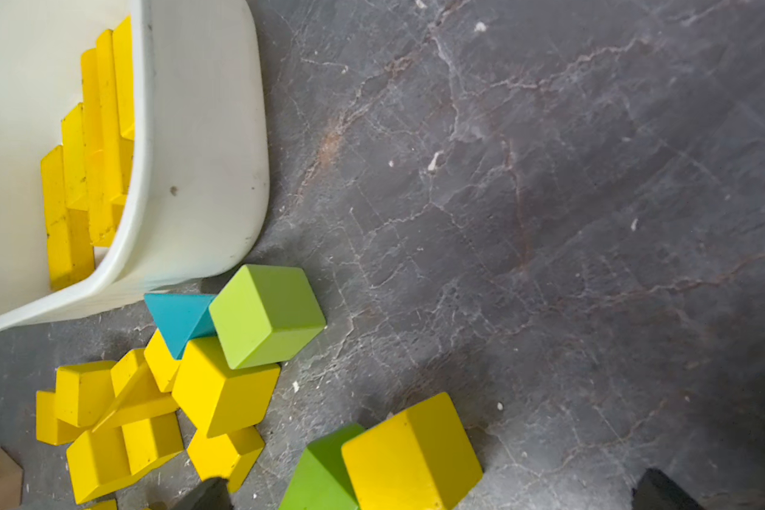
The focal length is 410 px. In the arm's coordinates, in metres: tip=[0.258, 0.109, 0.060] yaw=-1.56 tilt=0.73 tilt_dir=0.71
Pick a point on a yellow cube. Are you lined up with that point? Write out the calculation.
Yellow cube: pixel (411, 463)
Going straight down, the gripper lands at: (505, 446)
Offset right in the image ≈ -0.019 m
Offset up in the image ≈ 0.000 m
Image right, in the arm's axes = (cos(yaw), sin(yaw)) = (cos(-1.56), sin(-1.56)) = (0.011, -1.000)
Image up, in the arm's axes = (-sin(yaw), cos(yaw)) = (1.000, 0.011)
Move = offset right · image right + offset up · image up = -0.019 · (0.011, -1.000) + 0.000 · (1.000, 0.011) = (0.000, 0.019) m
Goal = tip + move = (0.258, 0.109) + (0.000, 0.019) = (0.258, 0.128) m
Distance to move = √(0.000² + 0.019²) = 0.019 m
Lined up (within 0.02 m)? 0.019 < 0.02, so yes
